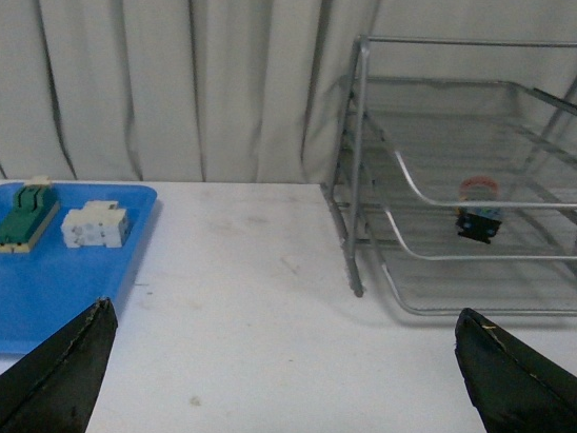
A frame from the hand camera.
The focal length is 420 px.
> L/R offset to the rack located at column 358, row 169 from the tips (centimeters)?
right by 13.5 centimeters
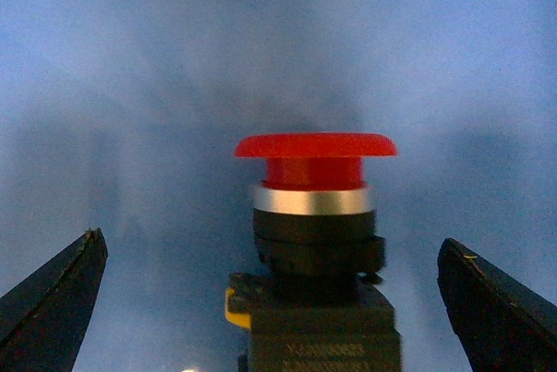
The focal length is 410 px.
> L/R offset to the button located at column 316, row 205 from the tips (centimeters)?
right by 1.1 centimeters
